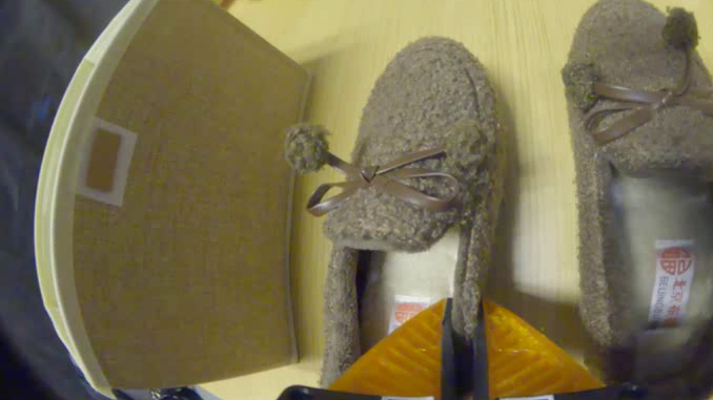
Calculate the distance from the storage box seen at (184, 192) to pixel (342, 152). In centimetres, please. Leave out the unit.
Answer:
12.3
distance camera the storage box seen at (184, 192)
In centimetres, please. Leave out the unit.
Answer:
18.7
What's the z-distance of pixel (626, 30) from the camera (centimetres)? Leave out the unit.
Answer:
10.3
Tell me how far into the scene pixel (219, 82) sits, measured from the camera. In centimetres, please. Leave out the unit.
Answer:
20.9
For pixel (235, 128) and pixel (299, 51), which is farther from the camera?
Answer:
pixel (299, 51)
